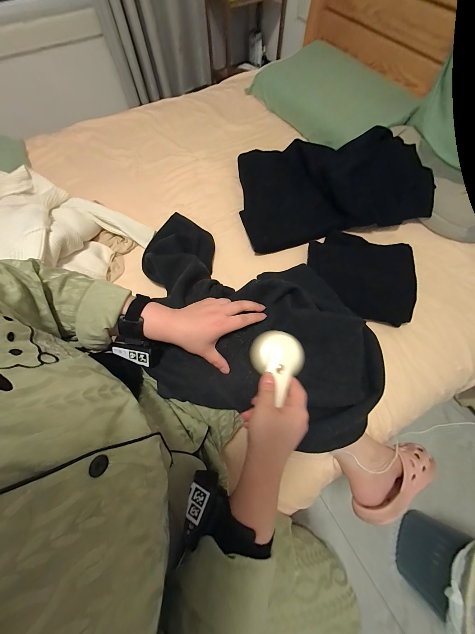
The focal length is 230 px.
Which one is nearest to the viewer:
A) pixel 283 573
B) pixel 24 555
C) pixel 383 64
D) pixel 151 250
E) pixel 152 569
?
pixel 24 555

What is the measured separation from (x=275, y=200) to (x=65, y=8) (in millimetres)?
1485

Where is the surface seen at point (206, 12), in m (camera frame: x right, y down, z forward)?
(-0.183, -1.811, 1.363)

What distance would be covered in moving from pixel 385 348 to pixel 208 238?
0.568 metres

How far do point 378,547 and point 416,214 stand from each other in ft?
3.571

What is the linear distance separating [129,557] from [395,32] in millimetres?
1512

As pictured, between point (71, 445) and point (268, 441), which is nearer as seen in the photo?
point (71, 445)

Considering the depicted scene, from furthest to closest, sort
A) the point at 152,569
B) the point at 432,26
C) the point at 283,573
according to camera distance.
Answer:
the point at 432,26 > the point at 283,573 > the point at 152,569

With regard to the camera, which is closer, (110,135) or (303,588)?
(303,588)

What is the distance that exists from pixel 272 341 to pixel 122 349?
236 mm

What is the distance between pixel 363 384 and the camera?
1.334 feet

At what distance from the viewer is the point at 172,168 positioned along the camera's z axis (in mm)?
880

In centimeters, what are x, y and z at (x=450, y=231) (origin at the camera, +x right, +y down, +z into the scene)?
(63.0, -25.1, 67.6)

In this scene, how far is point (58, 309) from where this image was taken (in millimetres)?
309

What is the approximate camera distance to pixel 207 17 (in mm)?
1368

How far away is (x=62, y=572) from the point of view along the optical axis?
0.481 feet

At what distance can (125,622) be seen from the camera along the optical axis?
0.153 metres

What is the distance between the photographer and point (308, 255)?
684 millimetres

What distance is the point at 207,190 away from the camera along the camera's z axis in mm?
821

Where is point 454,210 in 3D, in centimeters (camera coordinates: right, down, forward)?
(63.3, -31.0, 66.7)

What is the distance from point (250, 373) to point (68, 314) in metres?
0.283

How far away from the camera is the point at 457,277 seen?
2.091ft

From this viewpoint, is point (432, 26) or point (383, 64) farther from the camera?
point (383, 64)
